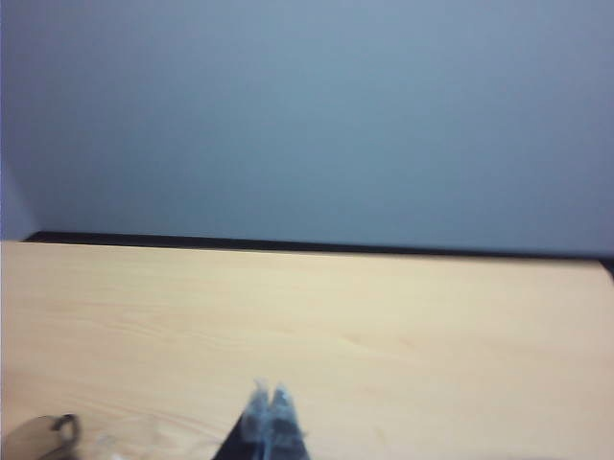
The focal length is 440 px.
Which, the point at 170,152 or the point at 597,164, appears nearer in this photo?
the point at 597,164

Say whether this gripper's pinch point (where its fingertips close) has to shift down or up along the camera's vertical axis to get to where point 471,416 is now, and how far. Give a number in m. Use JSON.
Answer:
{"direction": "down", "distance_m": 0.161}

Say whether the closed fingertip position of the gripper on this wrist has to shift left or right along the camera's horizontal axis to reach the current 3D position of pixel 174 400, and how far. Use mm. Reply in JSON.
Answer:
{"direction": "left", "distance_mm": 156}

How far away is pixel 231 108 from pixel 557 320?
112.7 centimetres

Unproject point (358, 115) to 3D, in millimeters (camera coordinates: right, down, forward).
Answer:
(134, -330, 1272)

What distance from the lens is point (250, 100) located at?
134.8 cm

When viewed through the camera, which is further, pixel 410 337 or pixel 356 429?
pixel 410 337

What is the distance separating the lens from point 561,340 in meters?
0.539

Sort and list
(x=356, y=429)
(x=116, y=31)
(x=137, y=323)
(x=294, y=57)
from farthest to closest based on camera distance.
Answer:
1. (x=116, y=31)
2. (x=294, y=57)
3. (x=137, y=323)
4. (x=356, y=429)

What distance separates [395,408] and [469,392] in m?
0.086

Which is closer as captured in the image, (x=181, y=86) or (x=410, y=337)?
(x=410, y=337)

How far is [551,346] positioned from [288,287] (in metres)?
0.368

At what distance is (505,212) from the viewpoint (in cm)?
138.7

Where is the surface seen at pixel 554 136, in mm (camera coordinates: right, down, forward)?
(647, -247, 1175)

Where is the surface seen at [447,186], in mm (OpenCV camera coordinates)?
(423, -133, 1370)

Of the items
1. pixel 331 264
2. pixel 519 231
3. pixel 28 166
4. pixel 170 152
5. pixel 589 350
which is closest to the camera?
pixel 589 350

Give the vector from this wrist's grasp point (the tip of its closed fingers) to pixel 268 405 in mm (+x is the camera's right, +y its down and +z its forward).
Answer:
(-42, 166, 406)

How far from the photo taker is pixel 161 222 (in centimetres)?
210.2

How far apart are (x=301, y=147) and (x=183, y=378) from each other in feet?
3.231

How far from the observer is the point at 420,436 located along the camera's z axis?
449 millimetres

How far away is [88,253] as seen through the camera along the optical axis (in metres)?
0.860

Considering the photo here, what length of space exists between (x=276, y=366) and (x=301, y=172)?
1011 mm

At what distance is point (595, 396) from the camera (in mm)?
468

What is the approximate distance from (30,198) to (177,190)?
45.05 inches

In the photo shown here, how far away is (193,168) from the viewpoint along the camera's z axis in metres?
1.662

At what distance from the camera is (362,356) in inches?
21.73

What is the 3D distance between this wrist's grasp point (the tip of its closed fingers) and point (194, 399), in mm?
476
